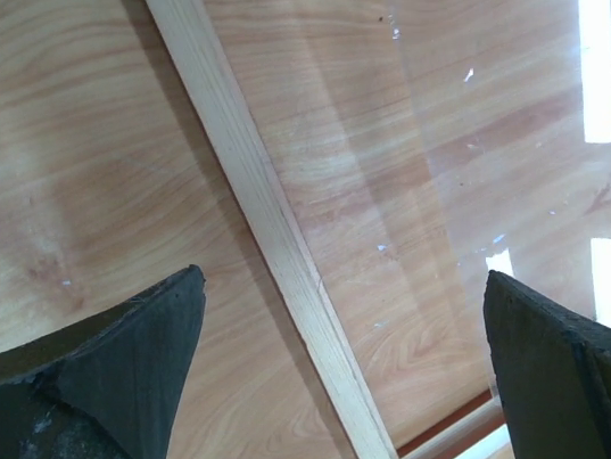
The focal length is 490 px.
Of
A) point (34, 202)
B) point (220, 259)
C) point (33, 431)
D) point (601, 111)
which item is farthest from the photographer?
point (601, 111)

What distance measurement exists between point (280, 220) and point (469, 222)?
10.1 centimetres

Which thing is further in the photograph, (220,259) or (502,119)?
(502,119)

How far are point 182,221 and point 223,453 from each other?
0.11 metres

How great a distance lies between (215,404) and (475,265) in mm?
147

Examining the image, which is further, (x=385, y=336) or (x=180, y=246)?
(x=385, y=336)

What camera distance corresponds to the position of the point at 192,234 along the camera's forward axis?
209 mm

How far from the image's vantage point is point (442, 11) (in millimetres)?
220

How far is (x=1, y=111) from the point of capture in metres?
0.18

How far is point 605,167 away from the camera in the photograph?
0.889ft

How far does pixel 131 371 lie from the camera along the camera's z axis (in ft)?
0.33

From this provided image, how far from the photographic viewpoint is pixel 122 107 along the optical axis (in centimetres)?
19.1

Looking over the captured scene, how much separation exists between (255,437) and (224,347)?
0.166 feet

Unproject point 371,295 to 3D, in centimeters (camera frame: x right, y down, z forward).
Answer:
(3.3, 3.2, 24.1)

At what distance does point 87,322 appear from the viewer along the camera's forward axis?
0.341 ft

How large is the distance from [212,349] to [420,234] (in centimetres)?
11.3

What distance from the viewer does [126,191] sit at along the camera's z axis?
0.20 meters

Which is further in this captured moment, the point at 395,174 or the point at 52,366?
the point at 395,174

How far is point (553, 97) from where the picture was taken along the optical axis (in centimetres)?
24.9

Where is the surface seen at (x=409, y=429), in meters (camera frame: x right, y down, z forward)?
(0.057, 0.110, 0.268)

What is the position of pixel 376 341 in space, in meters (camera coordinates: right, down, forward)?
(0.036, 0.056, 0.248)

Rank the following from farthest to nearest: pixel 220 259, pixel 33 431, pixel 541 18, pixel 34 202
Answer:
pixel 541 18
pixel 220 259
pixel 34 202
pixel 33 431

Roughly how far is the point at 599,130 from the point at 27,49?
0.28m
